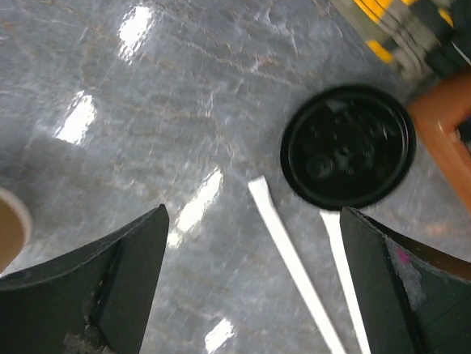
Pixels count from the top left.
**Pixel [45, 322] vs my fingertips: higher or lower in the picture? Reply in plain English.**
In the picture, pixel [45, 322] appears lower than the fingertips.

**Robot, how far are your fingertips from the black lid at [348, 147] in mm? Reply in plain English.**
110 mm in a straight line.

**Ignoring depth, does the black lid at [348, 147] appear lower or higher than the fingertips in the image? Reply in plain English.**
The black lid at [348, 147] is higher in the image.

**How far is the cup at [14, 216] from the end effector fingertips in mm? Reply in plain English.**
Estimated at 194 mm.

